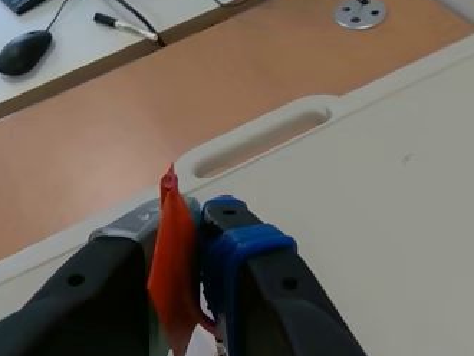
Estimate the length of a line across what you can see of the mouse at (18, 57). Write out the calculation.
Physical size ≈ 9.6 cm
Edge pixels: (3, 73), (46, 30)
Apparent size = √((46 − 3)² + (73 − 30)²) = 61 px
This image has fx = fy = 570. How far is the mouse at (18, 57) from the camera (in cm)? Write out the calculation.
Distance = focal length × physical size / apparent size = 570 × 9.6 / 61 = 89.7 cm
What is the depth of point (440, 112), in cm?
37.1
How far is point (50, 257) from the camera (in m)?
0.35
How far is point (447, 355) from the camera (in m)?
0.28
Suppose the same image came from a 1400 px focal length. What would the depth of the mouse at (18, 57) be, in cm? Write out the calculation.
Distance = focal length × physical size / apparent size = 1400 × 9.6 / 61 = 220.3 cm
